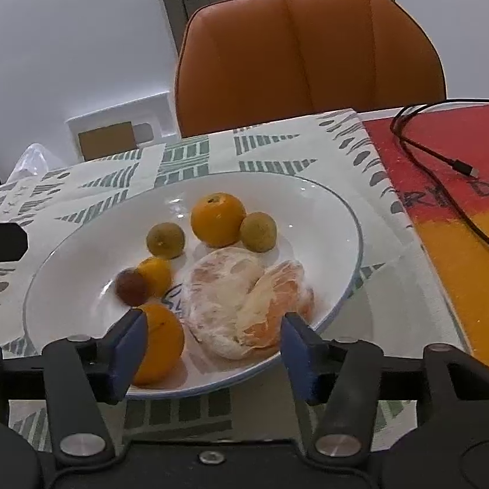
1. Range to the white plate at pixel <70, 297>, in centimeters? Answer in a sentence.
The z-distance from the camera to the white plate at pixel <70, 297> is 27.1 centimeters.
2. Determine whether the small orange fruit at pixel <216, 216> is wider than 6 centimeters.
No
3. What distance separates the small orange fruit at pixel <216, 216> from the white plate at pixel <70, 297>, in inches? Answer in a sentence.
The vector from the small orange fruit at pixel <216, 216> to the white plate at pixel <70, 297> has a length of 4.4 inches.
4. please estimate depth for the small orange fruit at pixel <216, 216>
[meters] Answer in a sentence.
From where the picture was taken, the small orange fruit at pixel <216, 216> is about 0.297 meters away.
